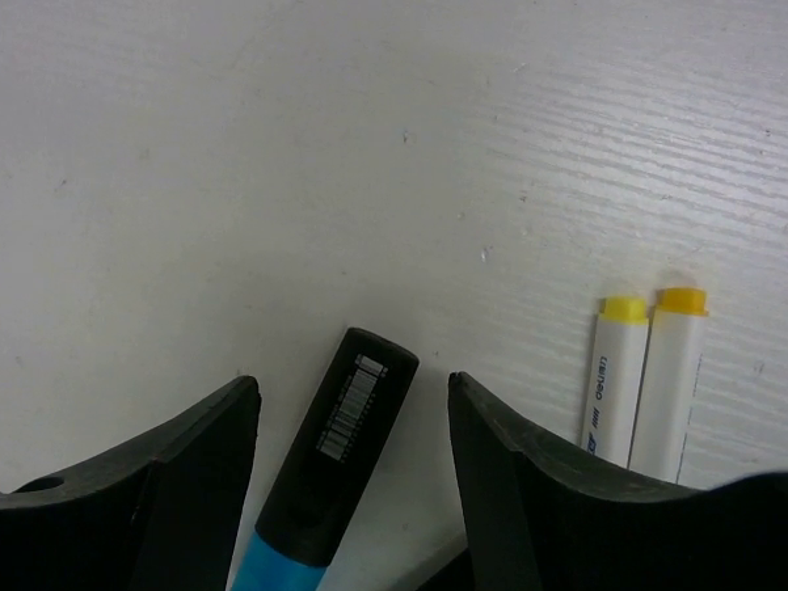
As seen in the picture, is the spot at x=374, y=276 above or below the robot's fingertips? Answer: The spot at x=374, y=276 appears above the robot's fingertips in the picture.
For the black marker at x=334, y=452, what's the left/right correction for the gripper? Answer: Should be 0.2 in to the left.
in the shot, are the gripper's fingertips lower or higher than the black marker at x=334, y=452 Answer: In the shot, the gripper's fingertips appear higher than the black marker at x=334, y=452.
